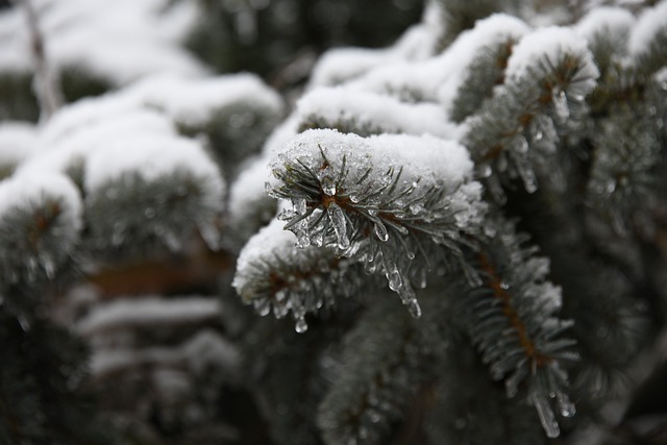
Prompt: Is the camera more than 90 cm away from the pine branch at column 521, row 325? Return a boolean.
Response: false

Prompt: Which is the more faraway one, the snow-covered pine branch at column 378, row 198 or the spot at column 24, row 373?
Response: Probably the spot at column 24, row 373.

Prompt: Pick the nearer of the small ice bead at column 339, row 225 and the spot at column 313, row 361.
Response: The small ice bead at column 339, row 225, I think.

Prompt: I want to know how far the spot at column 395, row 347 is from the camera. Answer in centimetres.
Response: About 47.9 cm from the camera.

